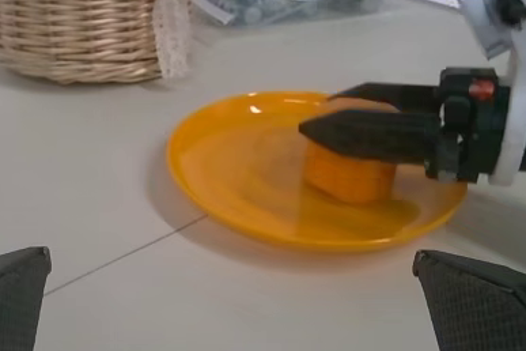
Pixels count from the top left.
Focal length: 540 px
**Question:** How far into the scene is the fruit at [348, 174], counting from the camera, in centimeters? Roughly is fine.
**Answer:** It's 31 cm away.

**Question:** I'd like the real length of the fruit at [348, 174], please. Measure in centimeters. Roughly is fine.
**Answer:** 5 cm.

